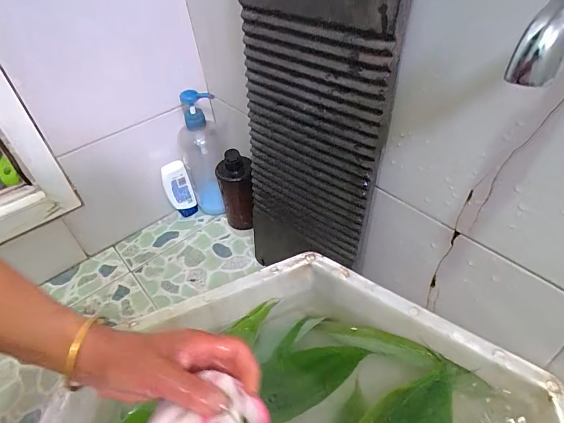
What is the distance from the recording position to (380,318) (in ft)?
1.621

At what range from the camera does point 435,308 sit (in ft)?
1.629

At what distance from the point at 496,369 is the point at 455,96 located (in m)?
0.309

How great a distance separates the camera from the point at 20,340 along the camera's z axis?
0.289 metres

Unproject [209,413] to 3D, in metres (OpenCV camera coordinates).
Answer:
(-0.054, 0.152, 0.280)

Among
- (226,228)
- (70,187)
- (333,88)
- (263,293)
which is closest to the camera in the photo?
(333,88)

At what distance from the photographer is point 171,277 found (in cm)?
68.7

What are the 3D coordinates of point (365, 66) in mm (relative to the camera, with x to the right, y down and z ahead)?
(81, -141, 361)

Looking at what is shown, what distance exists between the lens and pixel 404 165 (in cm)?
42.8

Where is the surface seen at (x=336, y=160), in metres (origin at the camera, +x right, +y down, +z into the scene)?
(0.064, -0.061, 0.439)

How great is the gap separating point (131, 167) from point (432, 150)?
61.4 cm

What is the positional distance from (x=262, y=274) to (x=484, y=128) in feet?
1.069

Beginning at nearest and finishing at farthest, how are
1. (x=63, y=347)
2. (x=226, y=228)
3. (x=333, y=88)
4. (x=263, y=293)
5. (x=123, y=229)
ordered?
(x=63, y=347) → (x=333, y=88) → (x=263, y=293) → (x=226, y=228) → (x=123, y=229)

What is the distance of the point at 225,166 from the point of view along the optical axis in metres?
0.693

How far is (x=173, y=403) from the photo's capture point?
0.919 ft

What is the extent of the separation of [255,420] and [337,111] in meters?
0.306

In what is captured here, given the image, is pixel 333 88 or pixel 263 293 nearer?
pixel 333 88

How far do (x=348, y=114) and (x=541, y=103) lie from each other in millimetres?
172

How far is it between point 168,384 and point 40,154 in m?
0.484

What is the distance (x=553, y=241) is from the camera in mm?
334

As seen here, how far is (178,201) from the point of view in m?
0.770

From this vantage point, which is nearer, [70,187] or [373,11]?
[373,11]

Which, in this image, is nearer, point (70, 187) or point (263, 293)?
point (263, 293)
